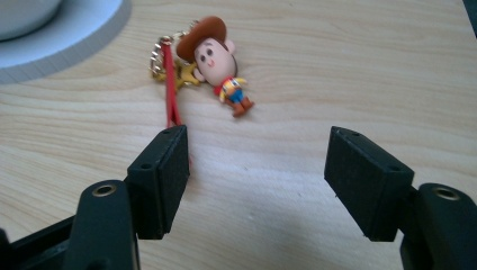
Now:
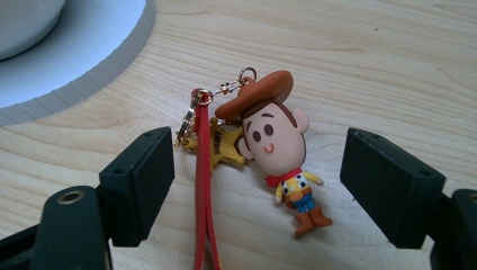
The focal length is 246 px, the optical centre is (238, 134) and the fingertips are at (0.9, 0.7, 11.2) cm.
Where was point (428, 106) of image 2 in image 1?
[323, 44]
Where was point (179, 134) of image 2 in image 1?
[151, 68]
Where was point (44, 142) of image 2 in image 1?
[53, 89]
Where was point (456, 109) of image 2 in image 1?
[341, 45]
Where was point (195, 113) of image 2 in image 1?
[162, 52]
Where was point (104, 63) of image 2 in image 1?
[95, 33]
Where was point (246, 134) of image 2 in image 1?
[197, 61]
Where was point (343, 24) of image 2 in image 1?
[268, 3]
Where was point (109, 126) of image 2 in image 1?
[102, 75]
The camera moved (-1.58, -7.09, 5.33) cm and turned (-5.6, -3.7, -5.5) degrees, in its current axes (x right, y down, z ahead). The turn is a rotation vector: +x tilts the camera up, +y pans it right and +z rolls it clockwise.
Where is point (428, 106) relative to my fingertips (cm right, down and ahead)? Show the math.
Match in image 1: (323, 44)
Lens distortion: small
Corrected for the turn = (323, 44) rotated by (5.6, 3.7, 5.5) degrees = (355, 23)
Shift in y = 23 − 106 = -83 px
Pixels from centre = 23 − 134 = -111 px
Depth = (focal length × move down − pixels from centre × move ahead) ÷ shift = (246 × (-7.09) − (-111) × 5.33) ÷ (-83) = (-1744.14 − (-591.63)) ÷ (-83) = -1152.51 ÷ (-83) = 13.9 cm
Right of the camera ≈ 10.9 cm
Down from the camera ≈ -1.6 cm
Offset = (right, down, depth) − fingertips = (10.9, -1.6, 13.9) − (0.9, 0.7, 11.2) = (10.0, -2.3, 2.7) cm
Between the fingers? no
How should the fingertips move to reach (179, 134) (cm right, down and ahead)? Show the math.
Match in image 1: (151, 68)
Lens distortion: small
Corrected for the turn = (151, 68) rotated by (5.6, 3.7, 5.5) degrees = (174, 36)
Shift in y = 36 − 134 = -98 px
Pixels from centre = 36 − 134 = -98 px
Depth = (focal length × move down − pixels from centre × move ahead) ÷ shift = (246 × (-7.09) − (-98) × 5.33) ÷ (-98) = (-1744.14 − (-522.34)) ÷ (-98) = -1221.8 ÷ (-98) = 12.5 cm
Right of the camera = (x − centre x) × depth ÷ focal length = (179 − 238) × 12.5 ÷ 246 = -3.0 cm
Down from the camera = (y − centre y) × depth ÷ focal length = (134 − 134) × 12.5 ÷ 246 = 0.0 cm
Offset = (right, down, depth) − fingertips = (-3.0, 0.0, 12.5) − (0.9, 0.7, 11.2) = (-3.9, -0.7, 1.3) cm
Between the fingers? maybe
